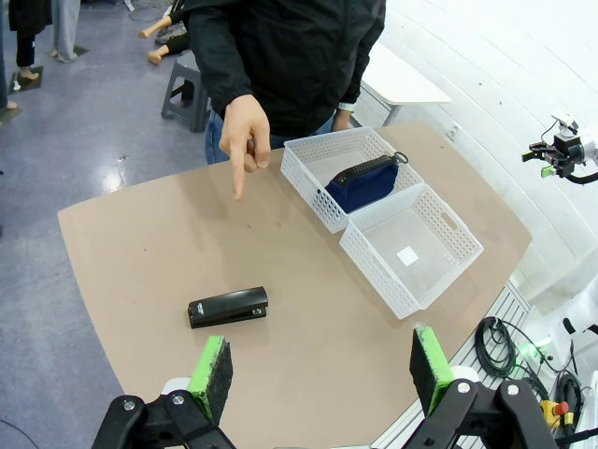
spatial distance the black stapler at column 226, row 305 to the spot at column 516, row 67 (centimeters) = 190
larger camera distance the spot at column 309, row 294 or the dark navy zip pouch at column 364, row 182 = dark navy zip pouch at column 364, row 182
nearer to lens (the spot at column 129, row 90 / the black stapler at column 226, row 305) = black stapler at column 226, row 305
